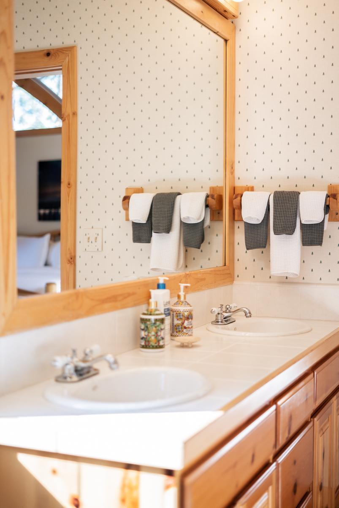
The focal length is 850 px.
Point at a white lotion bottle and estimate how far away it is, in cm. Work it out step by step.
Position in the image: (164, 305)
Edge pixels: (160, 277), (168, 343)
Span in the image = sqrt((168 - 160)**2 + (343 - 277)**2) = 66 px
Physical span ~ 21.6 cm
Distance = focal length * physical span / span in the image = 850 * 21.6 / 66 = 278.2 cm
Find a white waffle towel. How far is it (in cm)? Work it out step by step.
Position in the image: (285, 249)
Edge pixels: (272, 194), (287, 276)
Span in the image = sqrt((287 - 272)**2 + (276 - 194)**2) = 83 px
Physical span ~ 32.9 cm
Distance = focal length * physical span / span in the image = 850 * 32.9 / 83 = 336.9 cm
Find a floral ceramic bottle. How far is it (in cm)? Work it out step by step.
Position in the image: (152, 327)
Edge pixels: (152, 289), (152, 350)
Span in the image = 350 - 289 = 61 px
Physical span ~ 18.9 cm
Distance = focal length * physical span / span in the image = 850 * 18.9 / 61 = 263.4 cm
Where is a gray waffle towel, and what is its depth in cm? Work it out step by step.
Position in the image: (314, 230)
Edge pixels: (306, 246), (328, 194)
Span in the image = sqrt((328 - 306)**2 + (246 - 194)**2) = 56 px
Physical span ~ 21.9 cm
Distance = focal length * physical span / span in the image = 850 * 21.9 / 56 = 332.4 cm
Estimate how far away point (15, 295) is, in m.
2.234
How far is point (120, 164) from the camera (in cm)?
271.3
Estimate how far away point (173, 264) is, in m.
3.071
